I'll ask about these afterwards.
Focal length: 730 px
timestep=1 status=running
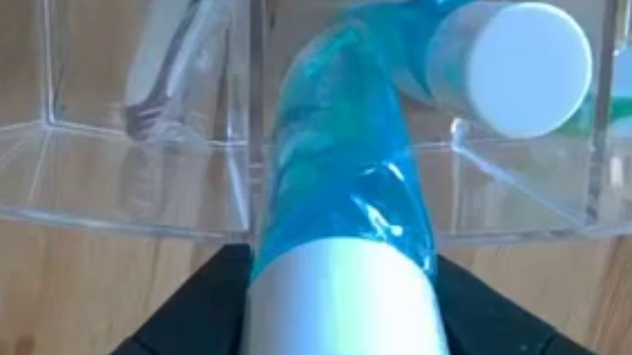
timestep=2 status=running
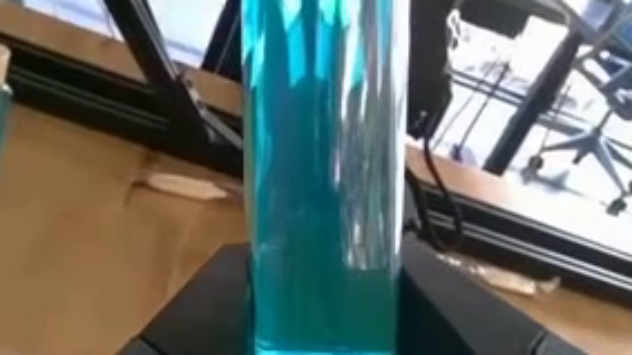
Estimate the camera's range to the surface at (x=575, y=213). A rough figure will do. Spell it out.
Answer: Seventy-eight centimetres.
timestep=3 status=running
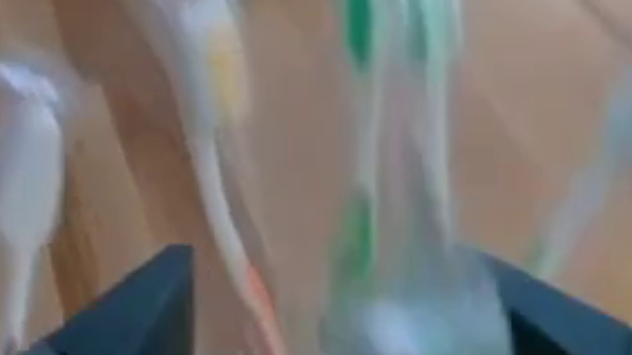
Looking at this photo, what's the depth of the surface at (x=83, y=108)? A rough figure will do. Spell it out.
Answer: Thirty-six centimetres.
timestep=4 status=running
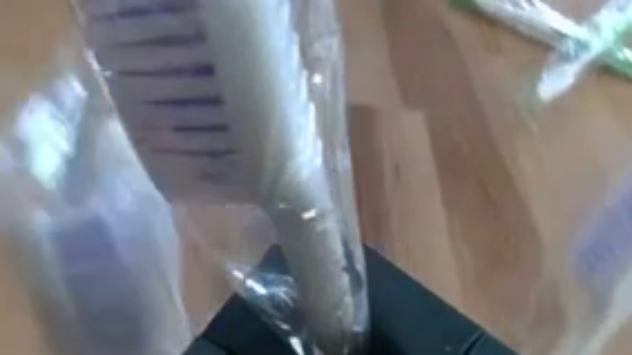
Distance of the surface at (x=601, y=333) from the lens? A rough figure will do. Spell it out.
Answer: Thirty-one centimetres.
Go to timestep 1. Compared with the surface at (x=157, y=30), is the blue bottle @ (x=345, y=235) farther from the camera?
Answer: No.
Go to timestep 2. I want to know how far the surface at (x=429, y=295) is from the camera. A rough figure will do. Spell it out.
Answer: Nine centimetres.
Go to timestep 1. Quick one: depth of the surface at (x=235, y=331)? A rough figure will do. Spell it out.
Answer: Eight centimetres.
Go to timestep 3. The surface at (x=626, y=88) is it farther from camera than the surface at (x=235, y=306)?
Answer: Yes.
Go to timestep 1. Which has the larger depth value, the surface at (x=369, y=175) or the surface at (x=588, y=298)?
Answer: The surface at (x=588, y=298).
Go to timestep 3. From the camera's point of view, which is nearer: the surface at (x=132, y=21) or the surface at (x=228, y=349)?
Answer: The surface at (x=228, y=349).
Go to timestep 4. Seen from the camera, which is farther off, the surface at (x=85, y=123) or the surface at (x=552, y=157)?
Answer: The surface at (x=552, y=157).
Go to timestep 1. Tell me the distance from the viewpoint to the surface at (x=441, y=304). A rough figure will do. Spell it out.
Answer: Eight centimetres.
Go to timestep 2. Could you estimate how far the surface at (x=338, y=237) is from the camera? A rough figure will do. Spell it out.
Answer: Nine centimetres.
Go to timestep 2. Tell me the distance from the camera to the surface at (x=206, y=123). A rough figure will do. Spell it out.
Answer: Fifty-eight centimetres.
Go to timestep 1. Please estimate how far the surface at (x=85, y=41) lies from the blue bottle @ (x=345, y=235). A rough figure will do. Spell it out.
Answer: Fourteen centimetres.
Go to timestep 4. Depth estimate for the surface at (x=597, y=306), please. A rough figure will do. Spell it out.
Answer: Thirty-one centimetres.
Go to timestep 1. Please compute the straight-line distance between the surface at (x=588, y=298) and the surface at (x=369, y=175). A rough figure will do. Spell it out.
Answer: Seventeen centimetres.
